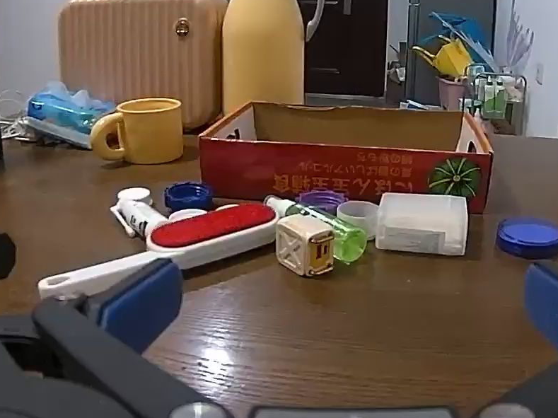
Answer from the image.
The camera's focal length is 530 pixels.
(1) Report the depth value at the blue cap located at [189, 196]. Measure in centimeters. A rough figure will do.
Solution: The blue cap located at [189, 196] sits about 57 cm away.
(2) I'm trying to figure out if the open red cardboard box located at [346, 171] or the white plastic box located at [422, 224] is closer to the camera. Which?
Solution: It looks like the white plastic box is nearer.
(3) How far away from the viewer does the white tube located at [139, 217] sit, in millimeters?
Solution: Its depth is about 474 mm.
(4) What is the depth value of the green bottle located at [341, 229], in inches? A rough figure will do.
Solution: Depth: 18 in.
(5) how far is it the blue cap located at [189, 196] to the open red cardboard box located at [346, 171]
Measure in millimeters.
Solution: Roughly 179 mm in a straight line.
